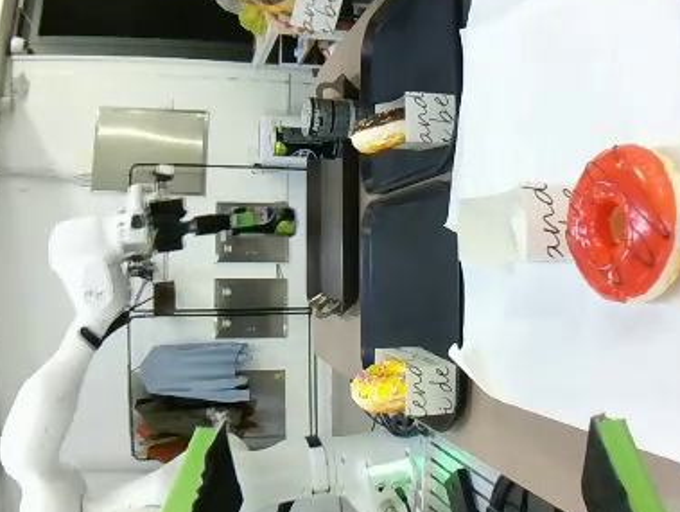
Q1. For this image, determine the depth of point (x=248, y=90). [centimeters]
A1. 435.4 cm

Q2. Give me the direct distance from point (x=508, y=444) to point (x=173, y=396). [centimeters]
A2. 391.7 cm

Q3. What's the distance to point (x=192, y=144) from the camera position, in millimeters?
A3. 4256 mm

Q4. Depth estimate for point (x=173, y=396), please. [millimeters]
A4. 4168 mm

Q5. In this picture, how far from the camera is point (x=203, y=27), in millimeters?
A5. 4280 mm

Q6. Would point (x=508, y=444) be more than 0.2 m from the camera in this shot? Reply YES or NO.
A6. YES

